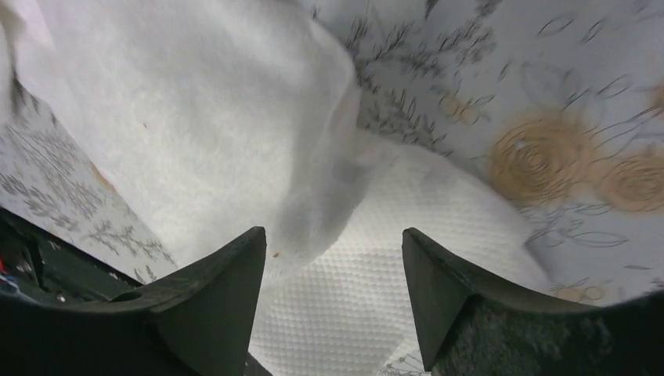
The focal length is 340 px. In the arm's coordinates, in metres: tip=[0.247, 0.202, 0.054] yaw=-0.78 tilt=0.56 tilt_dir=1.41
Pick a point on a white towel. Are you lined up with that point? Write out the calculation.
White towel: pixel (199, 90)
Going straight down, the gripper lands at: (358, 195)
Gap right in the picture: about -0.085 m
Gap up in the picture: about 0.052 m
Picture right, in the arm's axes = (cos(yaw), sin(yaw)) = (cos(-0.78), sin(-0.78)) = (0.711, -0.703)
Picture up, in the arm's axes = (-sin(yaw), cos(yaw)) = (0.703, 0.711)
Move = gap right * picture right + gap up * picture up = -0.085 * (0.711, -0.703) + 0.052 * (0.703, 0.711) = (-0.024, 0.097) m
Goal = tip + move = (0.247, 0.202) + (-0.024, 0.097) = (0.223, 0.299) m
Distance to move = sqrt((-0.024)^2 + 0.097^2) = 0.100 m
Lined up (within 0.02 m)? 0.100 >= 0.02, so no
